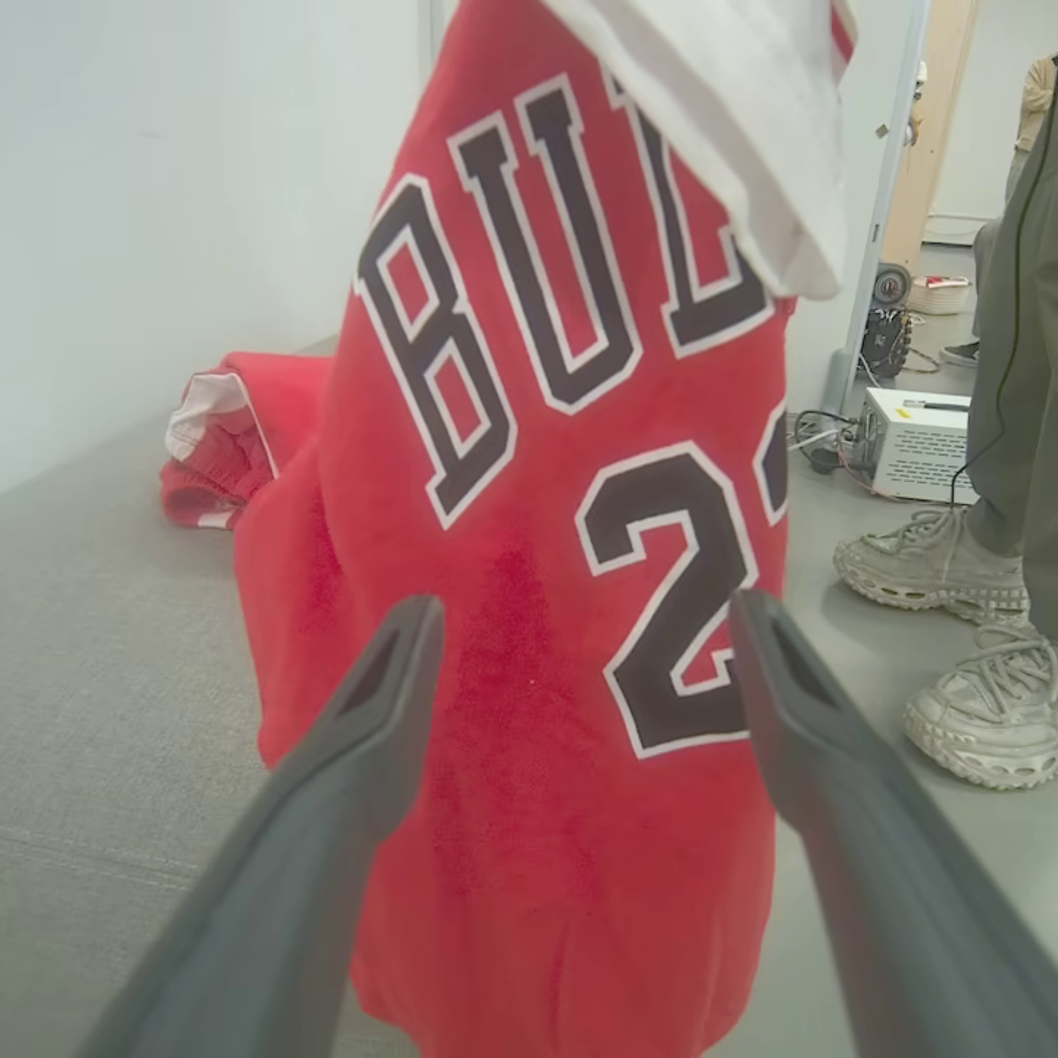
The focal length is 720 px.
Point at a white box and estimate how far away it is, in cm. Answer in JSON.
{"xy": [907, 457], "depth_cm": 123.1}
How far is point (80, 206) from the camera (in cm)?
66.1
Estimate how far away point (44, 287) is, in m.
0.642
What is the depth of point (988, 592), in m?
0.930
